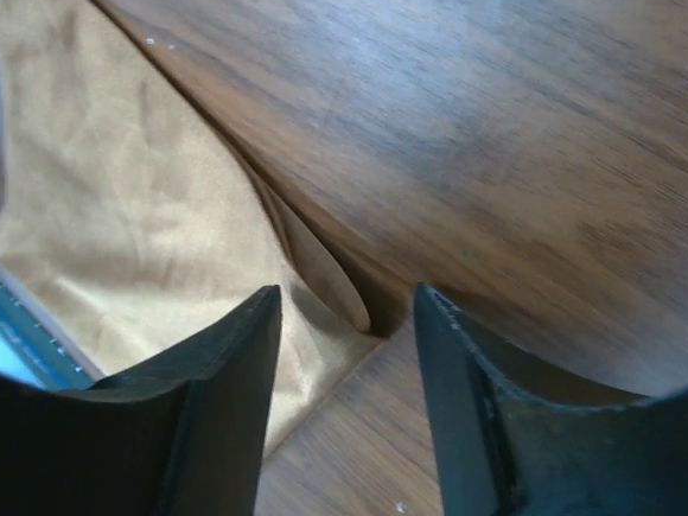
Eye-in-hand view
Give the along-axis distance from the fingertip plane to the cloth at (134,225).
around 7.7 centimeters
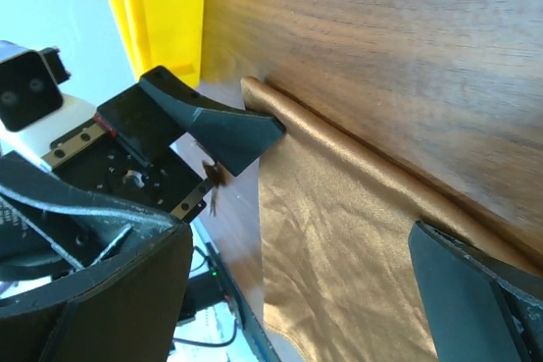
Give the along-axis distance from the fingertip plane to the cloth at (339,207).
around 4.2 centimeters
